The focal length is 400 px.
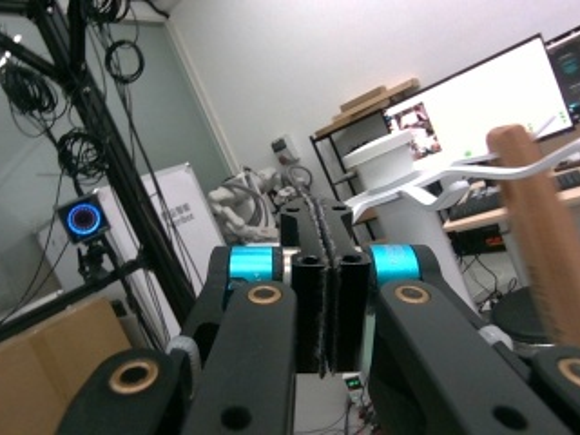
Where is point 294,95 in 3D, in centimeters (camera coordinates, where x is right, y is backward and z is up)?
(3.5, -325.0, 101.0)

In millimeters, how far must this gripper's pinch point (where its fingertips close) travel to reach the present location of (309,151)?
3270

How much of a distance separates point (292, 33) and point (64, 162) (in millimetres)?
2377

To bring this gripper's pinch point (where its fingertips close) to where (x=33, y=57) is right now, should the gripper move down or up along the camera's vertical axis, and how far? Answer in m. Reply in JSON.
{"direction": "up", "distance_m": 0.535}

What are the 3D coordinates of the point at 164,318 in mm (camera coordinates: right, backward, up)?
(-469, -1442, -373)

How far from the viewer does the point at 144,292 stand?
54.74 inches

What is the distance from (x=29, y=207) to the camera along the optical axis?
99.56 inches

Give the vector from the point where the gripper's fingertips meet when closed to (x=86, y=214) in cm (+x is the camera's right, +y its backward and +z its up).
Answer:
(-63.9, -108.3, 1.5)

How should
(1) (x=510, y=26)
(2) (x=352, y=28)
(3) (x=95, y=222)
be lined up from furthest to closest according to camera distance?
(2) (x=352, y=28) > (1) (x=510, y=26) > (3) (x=95, y=222)

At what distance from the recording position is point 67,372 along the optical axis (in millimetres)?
1717

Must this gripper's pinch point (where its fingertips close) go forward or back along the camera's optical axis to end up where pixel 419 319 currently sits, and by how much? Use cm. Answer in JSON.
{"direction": "back", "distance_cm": 4.9}

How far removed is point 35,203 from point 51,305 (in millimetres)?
1765

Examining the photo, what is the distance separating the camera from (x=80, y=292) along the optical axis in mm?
1218

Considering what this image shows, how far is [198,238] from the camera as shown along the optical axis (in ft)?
7.894

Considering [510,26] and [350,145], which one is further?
[350,145]

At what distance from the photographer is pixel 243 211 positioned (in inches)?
117.13

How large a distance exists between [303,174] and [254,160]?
0.518 meters

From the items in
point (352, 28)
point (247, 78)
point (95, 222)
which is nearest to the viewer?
point (95, 222)

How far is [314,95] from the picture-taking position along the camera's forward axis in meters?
3.170

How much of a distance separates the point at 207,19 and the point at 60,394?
3.111 metres

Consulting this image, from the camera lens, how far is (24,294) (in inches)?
91.40

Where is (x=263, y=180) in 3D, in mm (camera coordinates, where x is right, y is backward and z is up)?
(-219, -3242, 307)

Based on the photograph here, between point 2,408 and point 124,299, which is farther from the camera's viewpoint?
point 124,299

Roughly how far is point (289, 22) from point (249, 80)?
585mm

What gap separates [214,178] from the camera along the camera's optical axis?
11.438 ft

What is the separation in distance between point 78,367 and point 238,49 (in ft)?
8.973

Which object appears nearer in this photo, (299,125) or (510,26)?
(510,26)
